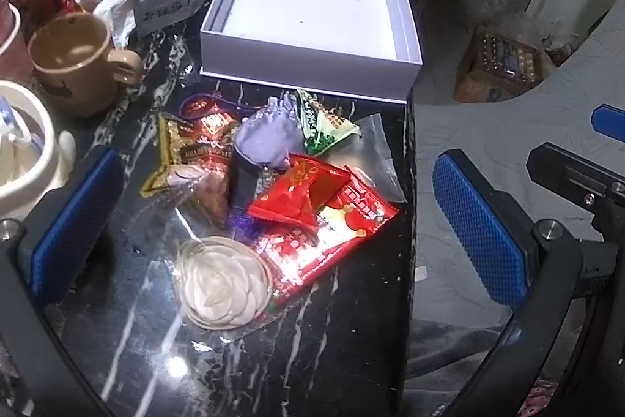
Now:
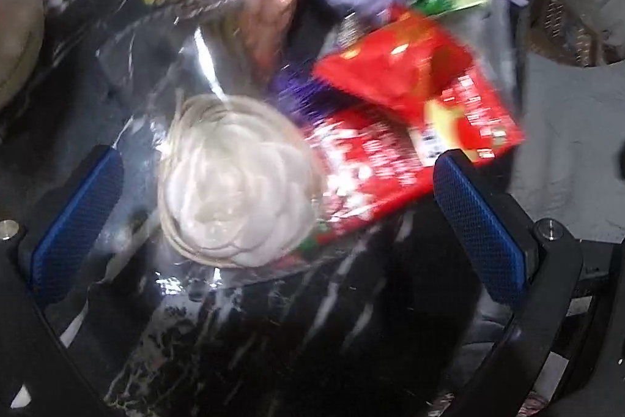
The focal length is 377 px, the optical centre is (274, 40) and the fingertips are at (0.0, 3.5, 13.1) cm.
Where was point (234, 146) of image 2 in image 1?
[214, 263]
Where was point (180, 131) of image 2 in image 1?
[183, 261]
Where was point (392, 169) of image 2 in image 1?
[310, 253]
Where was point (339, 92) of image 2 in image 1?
[264, 220]
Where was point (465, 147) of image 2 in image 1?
[356, 228]
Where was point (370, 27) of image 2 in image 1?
[278, 173]
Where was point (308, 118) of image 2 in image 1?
[252, 238]
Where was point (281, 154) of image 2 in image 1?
[240, 261]
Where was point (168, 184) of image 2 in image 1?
[184, 291]
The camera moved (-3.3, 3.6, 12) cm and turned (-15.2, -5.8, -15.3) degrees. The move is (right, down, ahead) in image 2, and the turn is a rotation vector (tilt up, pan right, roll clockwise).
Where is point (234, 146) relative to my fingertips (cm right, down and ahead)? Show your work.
In image 1: (214, 263)
Lens distortion: too large to triangulate
Depth by eye ≈ 14.3 cm
Right of the camera ≈ -1.6 cm
Down from the camera ≈ 4.2 cm
Offset = (right, down, depth) - fingertips = (-1.6, 4.2, 14.3) - (0.0, 3.5, 13.1) = (-1.6, 0.7, 1.2) cm
Between the fingers? maybe
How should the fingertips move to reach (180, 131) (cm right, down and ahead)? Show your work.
In image 1: (183, 261)
Lens distortion: too large to triangulate
Depth by eye ≈ 14.8 cm
Right of the camera ≈ -3.9 cm
Down from the camera ≈ 3.7 cm
Offset = (right, down, depth) - fingertips = (-3.9, 3.7, 14.8) - (0.0, 3.5, 13.1) = (-3.9, 0.2, 1.7) cm
Between the fingers? no
